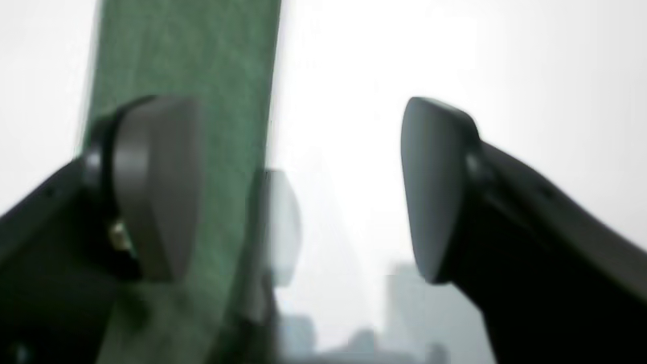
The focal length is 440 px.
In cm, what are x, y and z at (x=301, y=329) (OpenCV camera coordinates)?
(-0.9, 5.8, 17.6)

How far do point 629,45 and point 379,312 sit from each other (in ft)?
0.428

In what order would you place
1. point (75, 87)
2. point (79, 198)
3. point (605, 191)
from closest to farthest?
1. point (79, 198)
2. point (605, 191)
3. point (75, 87)

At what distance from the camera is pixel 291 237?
0.586ft

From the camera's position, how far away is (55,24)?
21.5 cm

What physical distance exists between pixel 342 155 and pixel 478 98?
56 millimetres

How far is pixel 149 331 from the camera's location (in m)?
0.186

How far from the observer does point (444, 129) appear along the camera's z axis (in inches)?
3.51

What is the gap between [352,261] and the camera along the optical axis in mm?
173

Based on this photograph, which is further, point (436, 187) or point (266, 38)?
point (266, 38)

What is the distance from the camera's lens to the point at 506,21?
16.2cm

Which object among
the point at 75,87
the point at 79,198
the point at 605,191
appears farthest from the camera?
the point at 75,87

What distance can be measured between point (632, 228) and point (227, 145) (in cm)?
15.2

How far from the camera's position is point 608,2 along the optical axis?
153 millimetres

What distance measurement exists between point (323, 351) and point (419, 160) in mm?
103

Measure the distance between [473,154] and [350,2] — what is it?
12.0 centimetres

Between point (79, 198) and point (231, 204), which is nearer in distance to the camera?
point (79, 198)

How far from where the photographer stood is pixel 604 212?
0.499ft

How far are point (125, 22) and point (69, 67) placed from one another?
0.037m

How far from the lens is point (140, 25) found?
201 millimetres

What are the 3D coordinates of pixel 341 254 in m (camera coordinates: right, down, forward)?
(0.007, 0.028, 0.173)

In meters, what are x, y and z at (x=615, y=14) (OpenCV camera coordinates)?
(0.103, -0.059, 0.153)
